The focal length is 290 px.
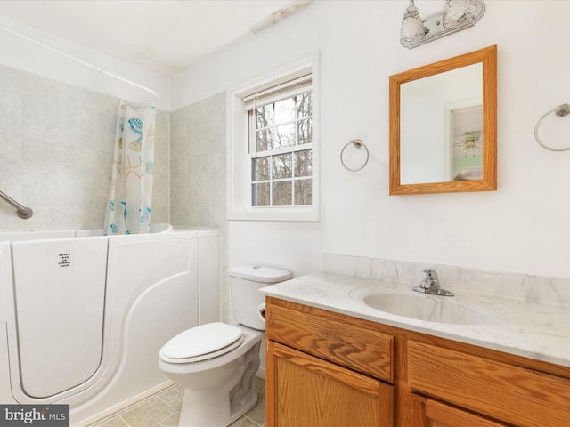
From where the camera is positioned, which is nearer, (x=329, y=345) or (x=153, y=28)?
(x=329, y=345)

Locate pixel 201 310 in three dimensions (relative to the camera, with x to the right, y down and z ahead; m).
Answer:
(-0.63, 0.73, 2.19)

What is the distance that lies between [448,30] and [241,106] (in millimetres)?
1445

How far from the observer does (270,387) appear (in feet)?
4.06

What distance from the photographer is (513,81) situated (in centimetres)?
113

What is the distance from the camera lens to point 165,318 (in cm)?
196

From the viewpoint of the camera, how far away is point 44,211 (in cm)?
204

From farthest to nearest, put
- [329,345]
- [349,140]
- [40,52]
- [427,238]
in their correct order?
[40,52]
[349,140]
[427,238]
[329,345]

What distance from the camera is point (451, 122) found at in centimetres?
126

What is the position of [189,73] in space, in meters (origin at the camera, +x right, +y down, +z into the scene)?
(-0.85, -1.25, 2.58)

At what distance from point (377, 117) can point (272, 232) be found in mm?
946

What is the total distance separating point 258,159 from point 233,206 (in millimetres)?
423

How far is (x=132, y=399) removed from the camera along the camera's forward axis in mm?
1762

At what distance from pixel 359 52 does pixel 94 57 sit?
204 centimetres

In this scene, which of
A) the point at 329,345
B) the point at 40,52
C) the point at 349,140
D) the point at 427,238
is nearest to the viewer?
the point at 329,345

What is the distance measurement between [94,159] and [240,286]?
158 cm

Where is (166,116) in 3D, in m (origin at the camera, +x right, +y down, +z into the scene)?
(-1.12, -0.91, 2.75)

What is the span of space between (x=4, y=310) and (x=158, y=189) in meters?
1.51

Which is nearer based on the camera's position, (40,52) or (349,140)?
(349,140)

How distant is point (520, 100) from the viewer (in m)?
1.12

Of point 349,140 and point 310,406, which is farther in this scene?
point 349,140

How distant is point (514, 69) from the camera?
3.72 feet

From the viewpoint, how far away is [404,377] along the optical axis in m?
0.91
